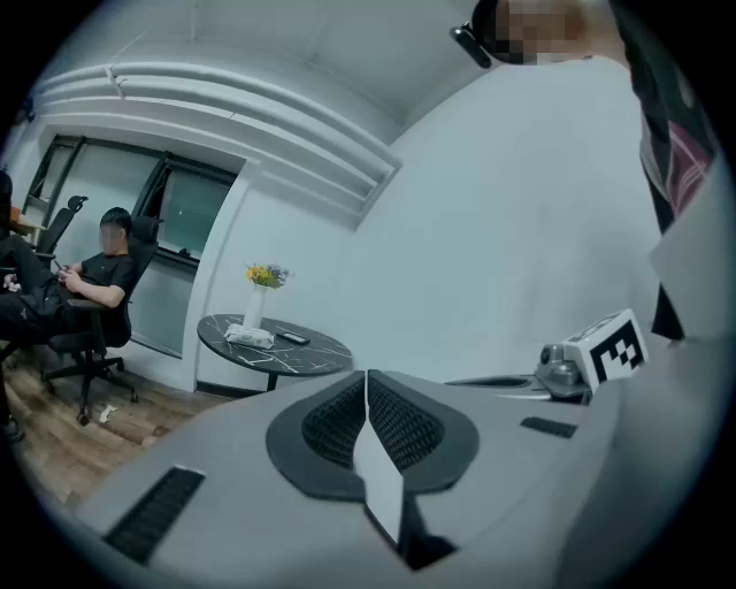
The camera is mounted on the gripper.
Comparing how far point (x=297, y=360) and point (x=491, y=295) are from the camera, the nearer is point (x=491, y=295).
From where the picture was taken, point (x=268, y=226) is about 46.5 inches away.
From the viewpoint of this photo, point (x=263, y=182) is 44.3 inches away.
